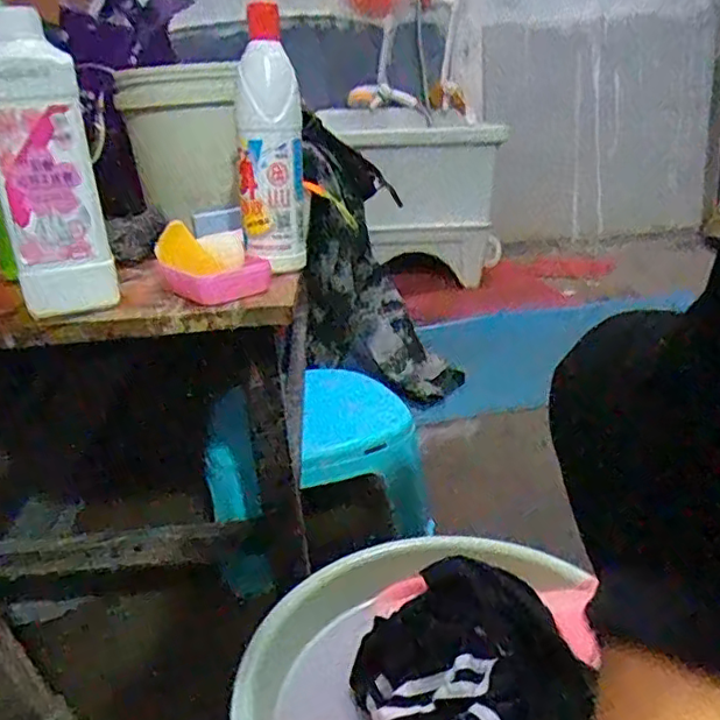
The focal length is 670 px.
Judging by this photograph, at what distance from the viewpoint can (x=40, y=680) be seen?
2.425ft

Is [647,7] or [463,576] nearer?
[463,576]

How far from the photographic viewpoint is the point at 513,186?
2012mm

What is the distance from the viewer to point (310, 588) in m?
0.696

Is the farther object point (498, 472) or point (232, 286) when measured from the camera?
point (498, 472)

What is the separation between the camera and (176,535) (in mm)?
727

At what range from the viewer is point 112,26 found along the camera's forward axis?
95.6cm

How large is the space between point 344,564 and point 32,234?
0.446 metres

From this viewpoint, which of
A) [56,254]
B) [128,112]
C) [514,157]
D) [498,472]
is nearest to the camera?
[56,254]

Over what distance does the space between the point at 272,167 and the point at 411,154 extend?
121.7cm

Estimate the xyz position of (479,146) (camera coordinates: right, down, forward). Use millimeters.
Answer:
(331, -593, 1857)

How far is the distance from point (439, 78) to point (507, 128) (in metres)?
0.287

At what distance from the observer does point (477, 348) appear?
1555mm

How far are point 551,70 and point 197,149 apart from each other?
1.578 meters

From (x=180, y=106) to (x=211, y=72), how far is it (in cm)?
5.5

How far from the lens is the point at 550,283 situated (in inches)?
86.18

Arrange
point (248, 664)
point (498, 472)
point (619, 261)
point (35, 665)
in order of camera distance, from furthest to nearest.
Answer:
1. point (619, 261)
2. point (498, 472)
3. point (35, 665)
4. point (248, 664)

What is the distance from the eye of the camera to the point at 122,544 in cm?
71.9

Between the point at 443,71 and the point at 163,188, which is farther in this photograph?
the point at 443,71

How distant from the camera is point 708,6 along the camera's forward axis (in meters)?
2.040

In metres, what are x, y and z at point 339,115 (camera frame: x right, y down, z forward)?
(-0.060, -0.722, 1.976)

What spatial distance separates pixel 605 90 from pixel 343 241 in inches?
46.93

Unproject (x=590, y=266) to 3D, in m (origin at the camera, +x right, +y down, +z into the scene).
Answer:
(0.761, -0.310, 2.217)
